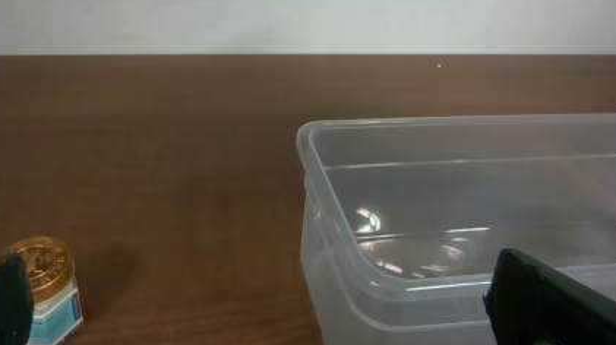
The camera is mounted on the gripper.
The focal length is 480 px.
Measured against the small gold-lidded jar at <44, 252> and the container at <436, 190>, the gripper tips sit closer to the small gold-lidded jar.
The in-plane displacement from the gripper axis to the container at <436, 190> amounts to 12.1 cm right and 12.6 cm down.
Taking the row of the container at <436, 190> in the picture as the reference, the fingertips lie below it.
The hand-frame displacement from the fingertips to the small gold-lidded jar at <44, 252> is 11.6 cm left, 10.5 cm down and 11.9 cm forward.
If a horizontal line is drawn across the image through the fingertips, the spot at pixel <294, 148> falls above it.
